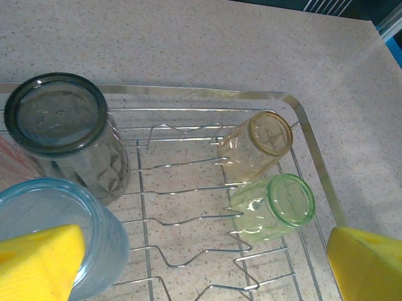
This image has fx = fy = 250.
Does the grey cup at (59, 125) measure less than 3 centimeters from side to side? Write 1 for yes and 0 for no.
0

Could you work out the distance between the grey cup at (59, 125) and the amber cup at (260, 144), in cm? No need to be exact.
19 centimeters

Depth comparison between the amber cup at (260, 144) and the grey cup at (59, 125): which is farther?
the amber cup

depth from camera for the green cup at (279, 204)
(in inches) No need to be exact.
9 inches

